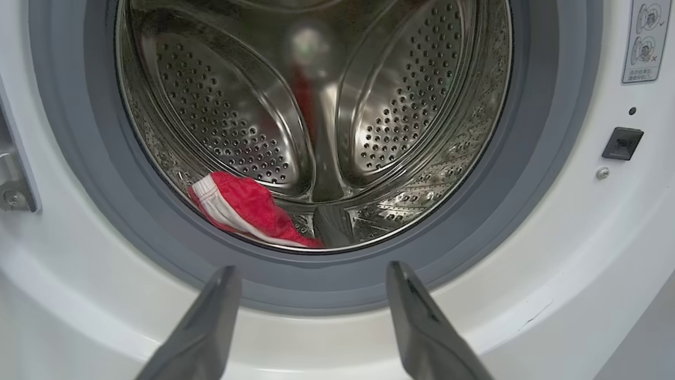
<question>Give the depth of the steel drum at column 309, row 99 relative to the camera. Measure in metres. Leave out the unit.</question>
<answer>0.486</answer>
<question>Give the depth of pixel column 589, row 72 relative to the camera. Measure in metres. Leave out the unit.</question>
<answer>0.216</answer>
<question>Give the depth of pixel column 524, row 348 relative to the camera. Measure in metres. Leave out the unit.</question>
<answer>0.304</answer>
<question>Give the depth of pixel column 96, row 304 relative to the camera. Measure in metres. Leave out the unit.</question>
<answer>0.250</answer>
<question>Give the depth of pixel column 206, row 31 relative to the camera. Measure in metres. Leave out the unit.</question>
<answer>0.431</answer>
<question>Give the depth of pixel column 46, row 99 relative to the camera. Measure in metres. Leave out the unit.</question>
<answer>0.185</answer>
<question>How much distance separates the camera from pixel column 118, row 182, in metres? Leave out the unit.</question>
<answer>0.214</answer>
